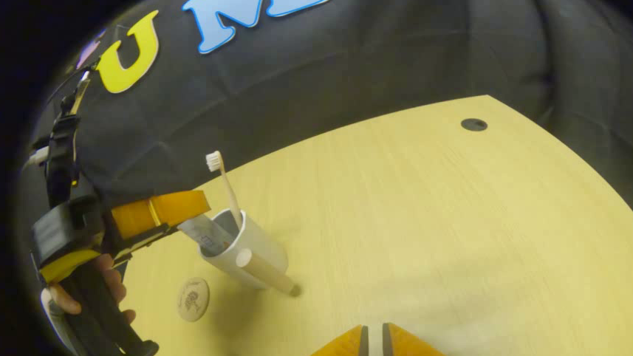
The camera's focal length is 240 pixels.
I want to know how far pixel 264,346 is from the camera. 7.9 inches or so.
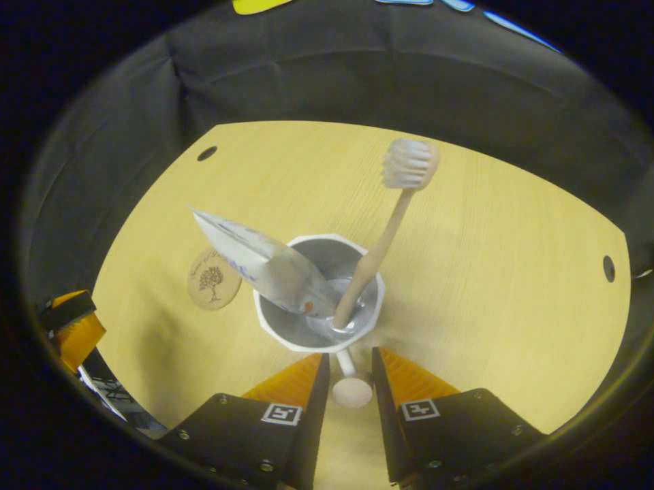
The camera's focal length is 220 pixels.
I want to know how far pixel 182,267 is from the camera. 9.7 inches or so.
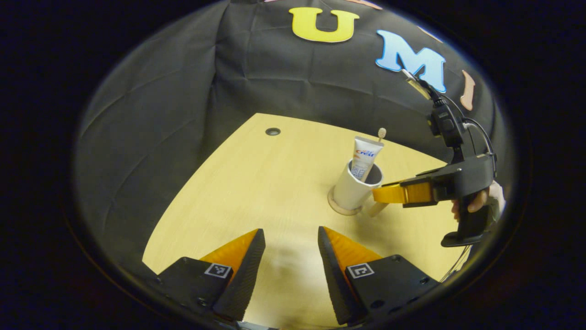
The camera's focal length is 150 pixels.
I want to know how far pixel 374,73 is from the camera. 18.7 inches or so.
